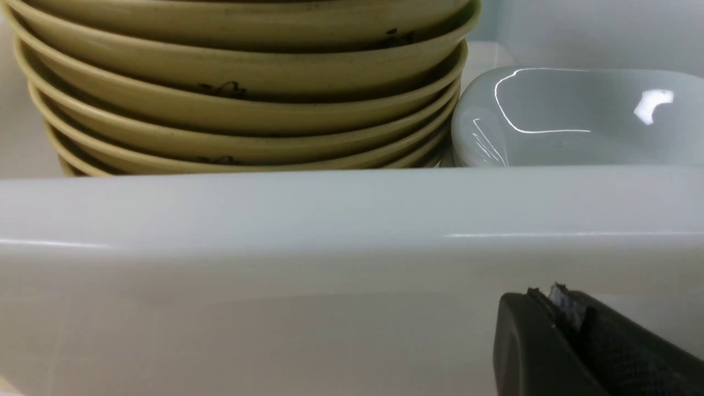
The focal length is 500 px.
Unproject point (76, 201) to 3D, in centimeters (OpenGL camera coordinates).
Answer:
(-6.9, 0.1, -12.4)

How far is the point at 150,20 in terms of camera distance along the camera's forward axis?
0.156 m

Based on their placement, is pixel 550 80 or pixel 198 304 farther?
pixel 550 80

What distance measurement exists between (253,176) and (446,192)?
51 mm

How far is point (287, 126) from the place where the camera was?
0.182 m

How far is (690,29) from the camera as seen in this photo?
27.7cm

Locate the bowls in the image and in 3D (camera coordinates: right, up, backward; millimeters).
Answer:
(242, 77), at (-37, 42, -166)

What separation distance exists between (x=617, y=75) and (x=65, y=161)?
0.268 metres

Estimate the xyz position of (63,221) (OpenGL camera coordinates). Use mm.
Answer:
(-69, -4, -119)

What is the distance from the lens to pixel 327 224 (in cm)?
11.7

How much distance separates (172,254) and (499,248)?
2.95 inches

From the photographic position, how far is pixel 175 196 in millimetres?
125

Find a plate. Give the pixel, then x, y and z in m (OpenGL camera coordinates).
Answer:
[577, 121], at (0.114, 0.042, -0.255)

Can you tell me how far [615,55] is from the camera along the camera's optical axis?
1.151 ft

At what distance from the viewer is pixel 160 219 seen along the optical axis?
0.394 ft

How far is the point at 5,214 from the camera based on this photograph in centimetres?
12.0

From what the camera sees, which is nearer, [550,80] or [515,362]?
[515,362]

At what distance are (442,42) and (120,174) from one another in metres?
0.137
